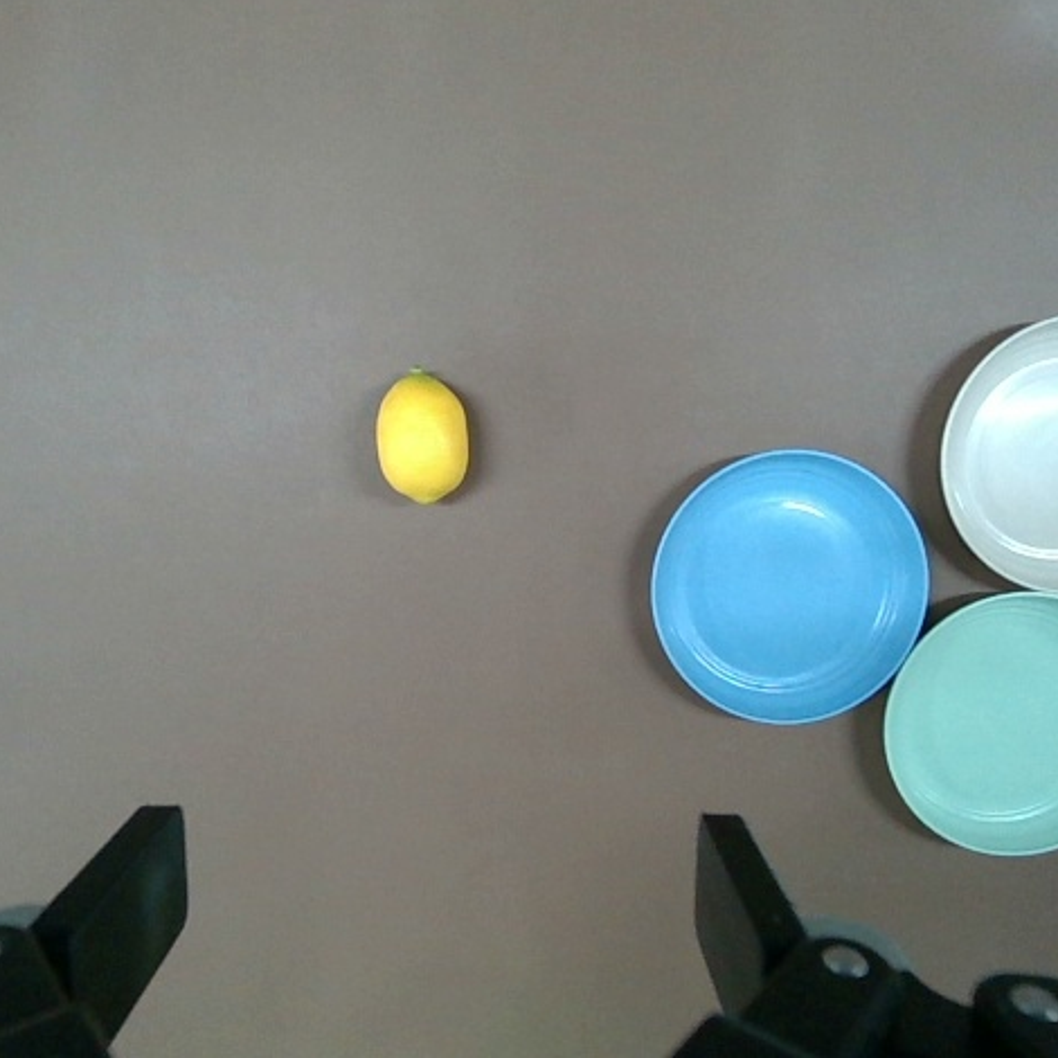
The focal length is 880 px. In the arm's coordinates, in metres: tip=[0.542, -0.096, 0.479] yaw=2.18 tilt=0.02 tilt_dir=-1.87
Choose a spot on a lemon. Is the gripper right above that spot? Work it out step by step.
Lemon: pixel (424, 440)
Going straight down, the gripper lands at: (495, 566)
Gap right in the image: about -0.044 m
Gap up in the image: about 0.093 m
Image right, in the arm's axes = (cos(yaw), sin(yaw)) = (cos(2.18), sin(2.18)) = (-0.572, 0.820)
Image up, in the arm's axes = (-sin(yaw), cos(yaw)) = (-0.820, -0.572)
Move = gap right * image right + gap up * image up = -0.044 * (-0.572, 0.820) + 0.093 * (-0.820, -0.572) = (-0.051, -0.089) m
Goal = tip + move = (0.542, -0.096) + (-0.051, -0.089) = (0.491, -0.185) m
Length of the move = sqrt((-0.051)^2 + (-0.089)^2) = 0.103 m
Lined up (within 0.02 m)? 0.103 >= 0.02, so no
